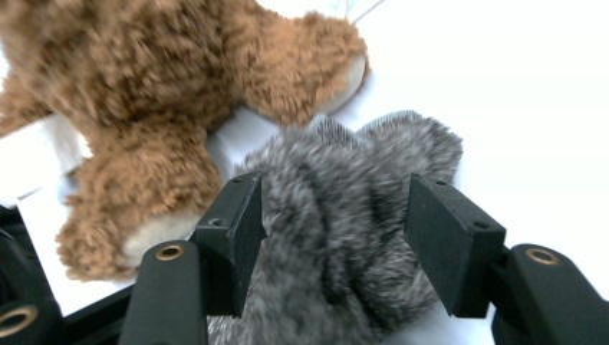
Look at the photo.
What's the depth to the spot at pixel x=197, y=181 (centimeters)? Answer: ~16.6cm.
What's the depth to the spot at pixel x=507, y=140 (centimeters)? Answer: ~18.8cm.
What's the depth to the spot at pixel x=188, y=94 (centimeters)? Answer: ~18.1cm.
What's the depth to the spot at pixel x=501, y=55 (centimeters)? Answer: ~22.4cm.
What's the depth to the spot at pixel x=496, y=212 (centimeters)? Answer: ~16.6cm.
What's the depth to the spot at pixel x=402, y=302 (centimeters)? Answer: ~12.8cm.
